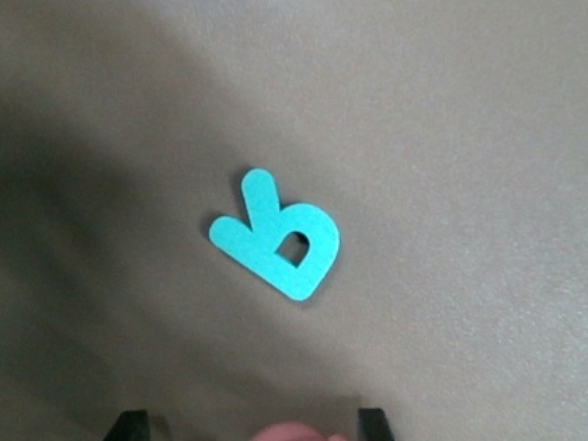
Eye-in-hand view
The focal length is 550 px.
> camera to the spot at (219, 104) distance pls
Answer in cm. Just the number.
16.6
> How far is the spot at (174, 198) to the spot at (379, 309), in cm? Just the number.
7.0
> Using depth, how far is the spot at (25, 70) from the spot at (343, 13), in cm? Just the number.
10.0
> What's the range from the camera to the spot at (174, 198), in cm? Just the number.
16.5
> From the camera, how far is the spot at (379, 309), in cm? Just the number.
16.2
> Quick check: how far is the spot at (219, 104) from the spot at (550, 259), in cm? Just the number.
10.9
